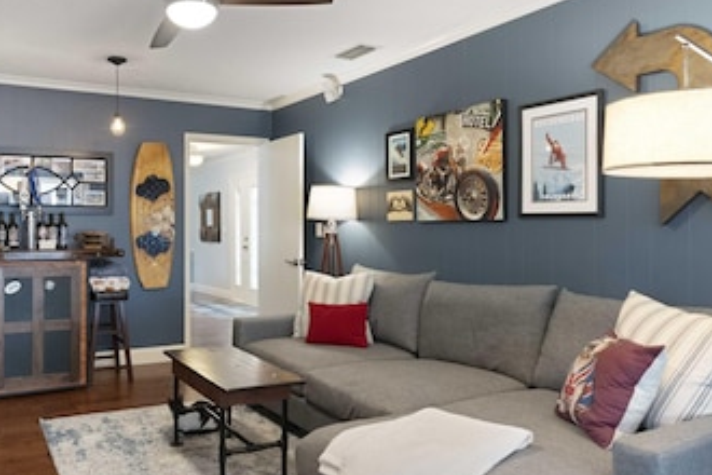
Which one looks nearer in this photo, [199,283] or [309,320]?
[309,320]

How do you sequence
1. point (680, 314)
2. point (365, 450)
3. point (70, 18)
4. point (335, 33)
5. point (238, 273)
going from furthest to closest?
point (238, 273) → point (335, 33) → point (70, 18) → point (680, 314) → point (365, 450)

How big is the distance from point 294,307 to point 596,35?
10.7ft

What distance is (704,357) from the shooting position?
2.28 m

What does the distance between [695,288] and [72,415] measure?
353 cm

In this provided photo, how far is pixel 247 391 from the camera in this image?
2.60m

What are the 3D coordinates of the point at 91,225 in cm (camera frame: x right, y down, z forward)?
(-240, -11, 495)

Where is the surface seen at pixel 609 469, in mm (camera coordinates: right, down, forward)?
(771, 736, 2036)

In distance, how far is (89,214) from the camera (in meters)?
4.92

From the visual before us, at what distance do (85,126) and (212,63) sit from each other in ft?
4.64

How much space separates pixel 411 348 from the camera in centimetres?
372

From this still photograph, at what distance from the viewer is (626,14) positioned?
3.16 meters

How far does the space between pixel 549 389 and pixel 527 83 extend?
1.71 metres

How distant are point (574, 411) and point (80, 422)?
9.23ft

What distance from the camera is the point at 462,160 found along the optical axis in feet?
13.0

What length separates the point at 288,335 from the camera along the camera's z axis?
4.07 meters

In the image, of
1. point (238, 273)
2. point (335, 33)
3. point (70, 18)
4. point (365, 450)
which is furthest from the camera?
point (238, 273)

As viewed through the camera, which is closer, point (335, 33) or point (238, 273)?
point (335, 33)

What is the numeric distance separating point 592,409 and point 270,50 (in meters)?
3.09

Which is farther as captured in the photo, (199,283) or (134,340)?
(199,283)

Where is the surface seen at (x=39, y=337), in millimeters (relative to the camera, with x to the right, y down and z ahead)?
(-2398, 763, 4063)

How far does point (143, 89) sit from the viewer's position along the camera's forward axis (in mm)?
5131

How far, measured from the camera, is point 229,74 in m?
4.80
